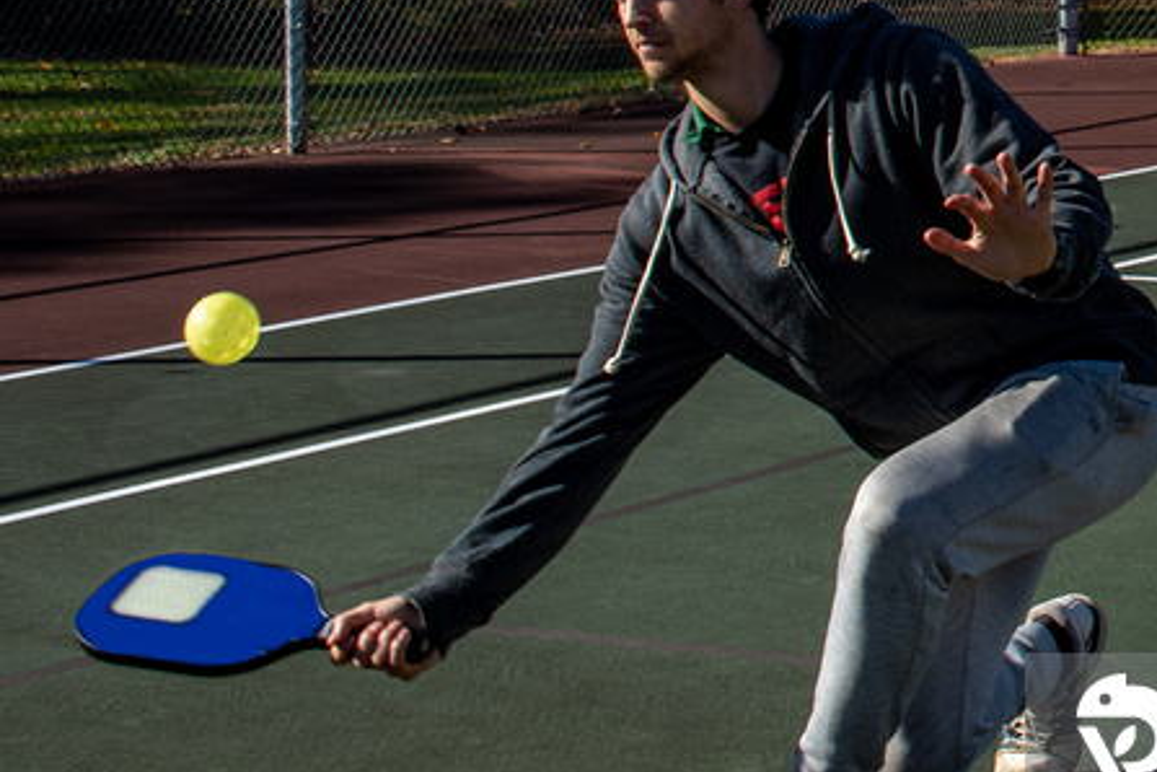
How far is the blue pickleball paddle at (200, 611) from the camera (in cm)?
318.6
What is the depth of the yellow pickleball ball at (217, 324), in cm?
461.7
